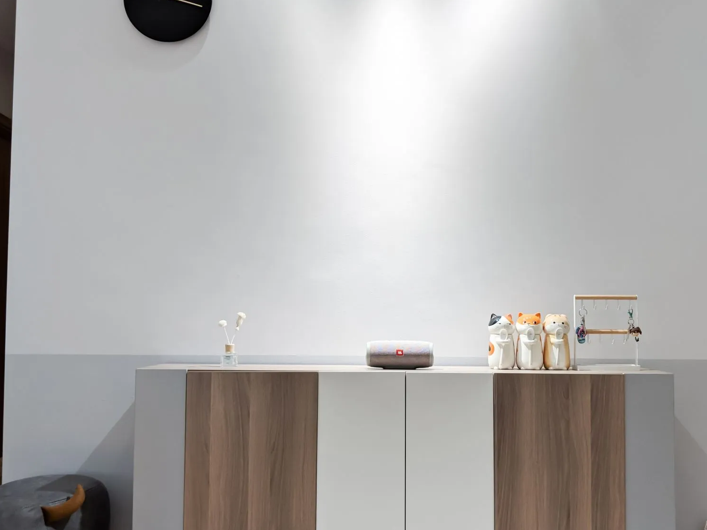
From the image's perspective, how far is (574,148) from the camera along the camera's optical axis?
7.94 ft

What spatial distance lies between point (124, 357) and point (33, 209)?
27.0 inches

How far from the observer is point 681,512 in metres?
2.23

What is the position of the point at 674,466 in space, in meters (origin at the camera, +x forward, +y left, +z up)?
(2.09, -1.15, -0.72)

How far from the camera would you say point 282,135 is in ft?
8.12

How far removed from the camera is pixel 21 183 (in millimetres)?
2477

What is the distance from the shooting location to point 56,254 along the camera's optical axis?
2.45 m

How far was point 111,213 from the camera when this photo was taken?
246 cm

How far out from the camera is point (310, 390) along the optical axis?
2001 mm

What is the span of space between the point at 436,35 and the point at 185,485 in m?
1.93

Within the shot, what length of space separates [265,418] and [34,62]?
171 centimetres

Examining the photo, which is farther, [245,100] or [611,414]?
[245,100]

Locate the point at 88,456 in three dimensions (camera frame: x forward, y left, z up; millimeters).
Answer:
(2356, 1015, -738)

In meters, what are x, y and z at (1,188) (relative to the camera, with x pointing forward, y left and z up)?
(4.40, 2.44, 0.53)

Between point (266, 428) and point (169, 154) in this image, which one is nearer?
point (266, 428)

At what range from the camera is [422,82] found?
97.2 inches

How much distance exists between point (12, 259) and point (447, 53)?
6.22 feet

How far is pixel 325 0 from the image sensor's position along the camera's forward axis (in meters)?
2.51

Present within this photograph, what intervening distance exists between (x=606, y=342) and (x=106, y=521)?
1.98 meters

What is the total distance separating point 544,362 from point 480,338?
0.30m
